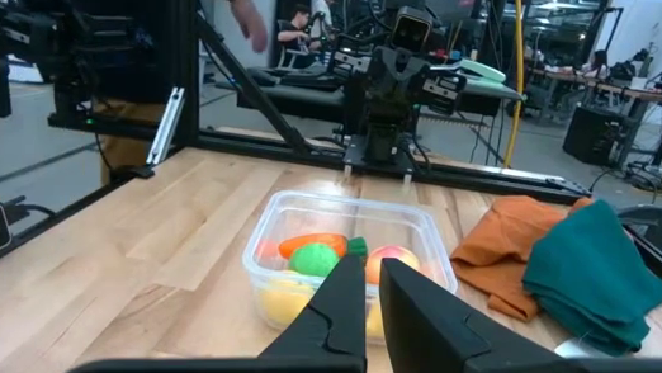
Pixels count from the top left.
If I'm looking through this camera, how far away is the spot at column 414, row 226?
The distance between the lens and the spot at column 414, row 226 is 43.0cm.
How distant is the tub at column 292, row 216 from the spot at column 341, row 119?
Straight-line distance, the spot at column 341, row 119 to the tub at column 292, row 216: 67.5cm.
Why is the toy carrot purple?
The toy carrot isn't purple; it's orange with a green top.
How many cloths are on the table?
There are two cloths on the table.
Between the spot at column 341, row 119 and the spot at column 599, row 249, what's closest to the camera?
Out of the spot at column 341, row 119 and the spot at column 599, row 249, closest to the camera is the spot at column 599, row 249.
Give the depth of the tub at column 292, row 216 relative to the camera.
The tub at column 292, row 216 appears at a camera distance of 44.4cm.
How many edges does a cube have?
Twelve edges.
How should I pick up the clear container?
Grip it gently by the rim and keep it level so that nothing inside spills out.
